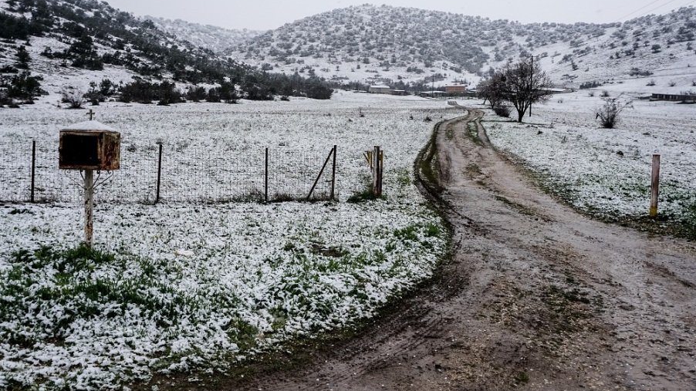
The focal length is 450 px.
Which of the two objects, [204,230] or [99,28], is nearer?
[204,230]

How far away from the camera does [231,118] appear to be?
36489 millimetres

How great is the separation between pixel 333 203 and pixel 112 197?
6508mm

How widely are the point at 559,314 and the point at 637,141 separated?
33.3 metres

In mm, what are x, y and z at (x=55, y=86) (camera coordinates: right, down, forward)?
(-29488, -10998, 44257)

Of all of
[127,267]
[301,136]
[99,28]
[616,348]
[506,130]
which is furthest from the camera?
[99,28]

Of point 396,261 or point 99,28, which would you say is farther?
point 99,28

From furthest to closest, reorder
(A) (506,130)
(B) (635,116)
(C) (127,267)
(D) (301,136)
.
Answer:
(B) (635,116)
(A) (506,130)
(D) (301,136)
(C) (127,267)

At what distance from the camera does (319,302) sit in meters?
7.29

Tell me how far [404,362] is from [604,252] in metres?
7.05

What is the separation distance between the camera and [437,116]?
54.9m

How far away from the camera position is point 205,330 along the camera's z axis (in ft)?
20.7

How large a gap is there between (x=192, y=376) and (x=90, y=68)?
5868 cm

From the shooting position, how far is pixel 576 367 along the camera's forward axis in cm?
575

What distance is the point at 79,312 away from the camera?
6.34m

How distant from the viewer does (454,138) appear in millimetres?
33903

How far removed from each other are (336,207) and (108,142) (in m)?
7.02

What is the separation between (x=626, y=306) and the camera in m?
7.66

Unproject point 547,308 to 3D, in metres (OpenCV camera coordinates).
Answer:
(3.28, 1.86, 7.50)

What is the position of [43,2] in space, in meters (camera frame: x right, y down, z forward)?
(-53.81, -34.11, 76.92)

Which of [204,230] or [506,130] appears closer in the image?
[204,230]

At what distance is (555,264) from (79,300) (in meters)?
8.96

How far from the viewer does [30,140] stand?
20.4 meters
